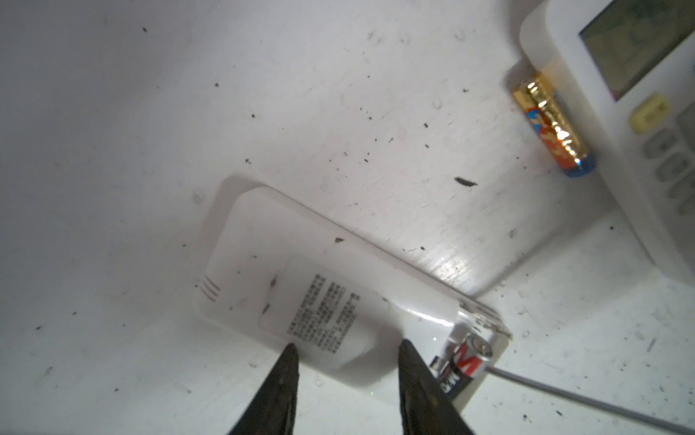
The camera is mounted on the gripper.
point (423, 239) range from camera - 10 centimetres
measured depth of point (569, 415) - 13 centimetres
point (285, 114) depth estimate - 9 centimetres
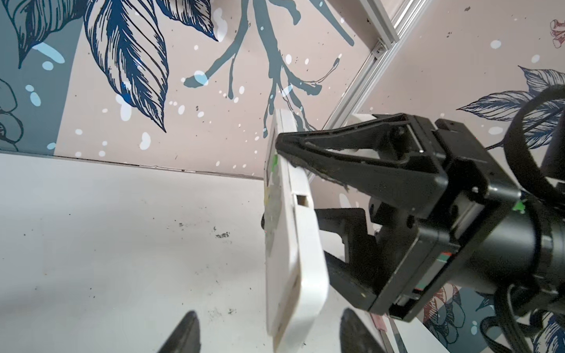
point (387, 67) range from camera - 67 centimetres
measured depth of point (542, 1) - 51 centimetres
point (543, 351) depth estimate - 49 centimetres
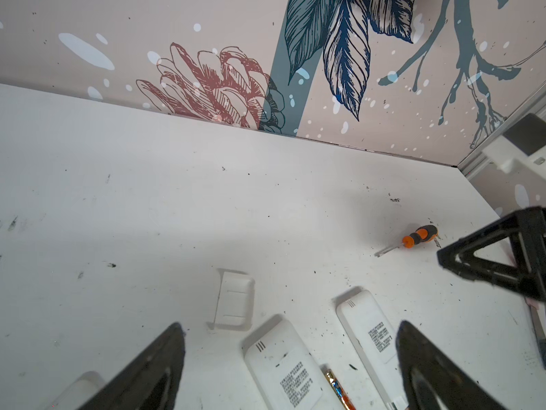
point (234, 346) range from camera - 23 centimetres
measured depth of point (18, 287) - 21 centimetres
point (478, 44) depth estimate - 43 centimetres
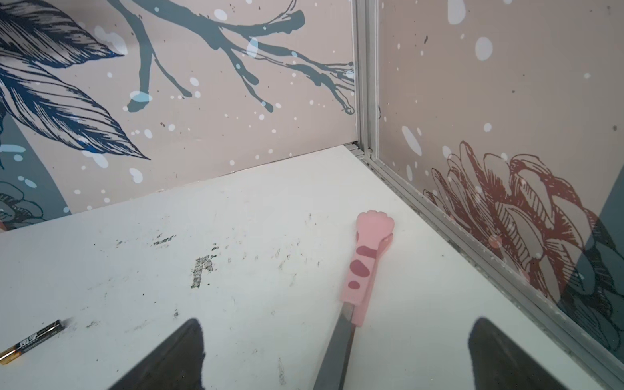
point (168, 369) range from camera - 8 centimetres
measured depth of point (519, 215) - 29 centimetres
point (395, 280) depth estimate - 29 centimetres
